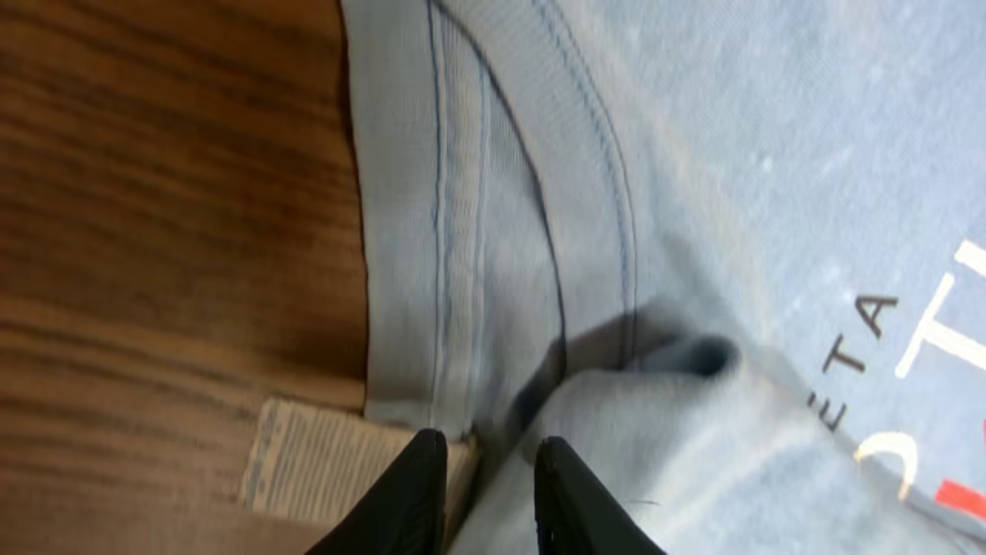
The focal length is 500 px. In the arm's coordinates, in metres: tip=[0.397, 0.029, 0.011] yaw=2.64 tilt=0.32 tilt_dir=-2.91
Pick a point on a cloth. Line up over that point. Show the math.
Cloth: at (666, 171)
Where the gripper would land: (470, 408)
Error right in the picture ≈ 0.045 m
Error up in the picture ≈ 0.052 m
Picture right, in the arm's axes = (cos(yaw), sin(yaw)) = (cos(2.64), sin(2.64)) = (-0.877, 0.481)
Picture up, in the arm's axes = (-sin(yaw), cos(yaw)) = (-0.481, -0.877)
Move = error right * picture right + error up * picture up = 0.045 * (-0.877, 0.481) + 0.052 * (-0.481, -0.877) = (-0.064, -0.024) m
Target = tip + move = (0.397, 0.029) + (-0.064, -0.024) = (0.333, 0.005) m
Length of the move = sqrt((-0.064)^2 + (-0.024)^2) = 0.068 m
Lined up before moving (within 0.02 m)? 0.068 >= 0.02, so no
